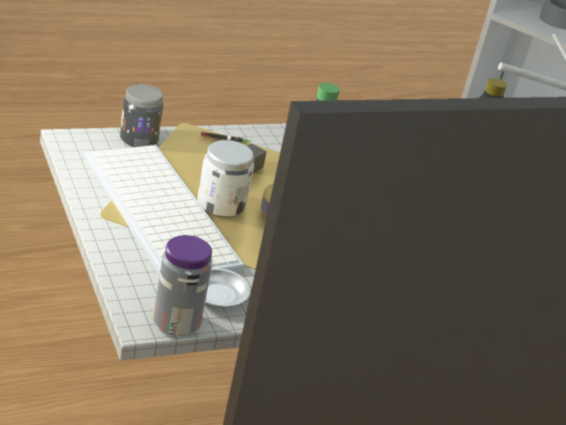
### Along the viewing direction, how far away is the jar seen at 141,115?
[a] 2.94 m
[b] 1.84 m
b

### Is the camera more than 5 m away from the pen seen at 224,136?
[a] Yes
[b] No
b

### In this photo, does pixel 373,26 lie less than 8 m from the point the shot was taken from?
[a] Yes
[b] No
a

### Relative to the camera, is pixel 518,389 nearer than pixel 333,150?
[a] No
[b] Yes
a

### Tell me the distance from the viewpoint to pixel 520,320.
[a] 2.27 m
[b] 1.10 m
b

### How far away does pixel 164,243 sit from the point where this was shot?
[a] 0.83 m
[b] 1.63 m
b

